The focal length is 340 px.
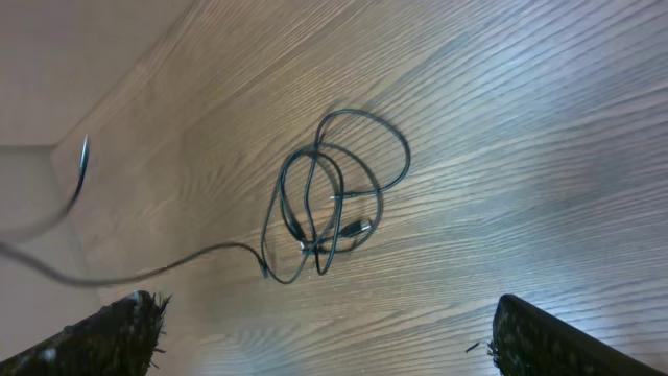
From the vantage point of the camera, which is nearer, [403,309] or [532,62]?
[532,62]

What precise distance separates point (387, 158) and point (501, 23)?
18.3 centimetres

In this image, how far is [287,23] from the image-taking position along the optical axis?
1.505 feet

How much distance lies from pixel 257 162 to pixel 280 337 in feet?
0.96

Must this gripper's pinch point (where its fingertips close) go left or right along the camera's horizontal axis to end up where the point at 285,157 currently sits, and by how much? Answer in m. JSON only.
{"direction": "left", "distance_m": 0.066}

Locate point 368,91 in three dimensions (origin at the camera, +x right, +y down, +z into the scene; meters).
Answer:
(0.047, -0.117, 0.416)

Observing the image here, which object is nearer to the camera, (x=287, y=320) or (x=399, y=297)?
(x=399, y=297)

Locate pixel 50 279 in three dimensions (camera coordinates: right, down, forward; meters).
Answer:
(-0.683, 0.227, 0.817)

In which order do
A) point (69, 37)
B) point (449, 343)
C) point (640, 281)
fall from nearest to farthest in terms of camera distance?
point (640, 281) → point (449, 343) → point (69, 37)

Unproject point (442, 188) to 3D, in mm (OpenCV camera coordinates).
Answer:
(128, 3, 391)

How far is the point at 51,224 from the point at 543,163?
3.487 feet

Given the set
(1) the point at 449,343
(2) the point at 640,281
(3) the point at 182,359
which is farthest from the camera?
(3) the point at 182,359

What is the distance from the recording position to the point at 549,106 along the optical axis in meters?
0.33

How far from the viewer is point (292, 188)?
1.638 ft

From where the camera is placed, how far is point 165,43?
590 millimetres

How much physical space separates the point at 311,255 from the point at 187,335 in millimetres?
394

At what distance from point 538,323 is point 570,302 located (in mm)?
343

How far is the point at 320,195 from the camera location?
1.564 feet

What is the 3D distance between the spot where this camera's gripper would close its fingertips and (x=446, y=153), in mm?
324

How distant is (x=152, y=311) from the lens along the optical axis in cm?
9.2

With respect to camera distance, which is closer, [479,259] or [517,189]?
[517,189]

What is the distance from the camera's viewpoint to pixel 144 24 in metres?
0.55

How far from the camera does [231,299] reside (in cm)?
61.0

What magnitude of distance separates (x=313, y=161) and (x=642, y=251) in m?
0.36

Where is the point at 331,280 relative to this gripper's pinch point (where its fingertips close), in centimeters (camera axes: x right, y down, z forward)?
(0.1, 10.1, 39.6)

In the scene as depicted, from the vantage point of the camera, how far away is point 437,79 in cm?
37.4

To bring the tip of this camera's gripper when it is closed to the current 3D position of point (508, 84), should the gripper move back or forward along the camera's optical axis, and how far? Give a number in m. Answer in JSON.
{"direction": "forward", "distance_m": 0.246}
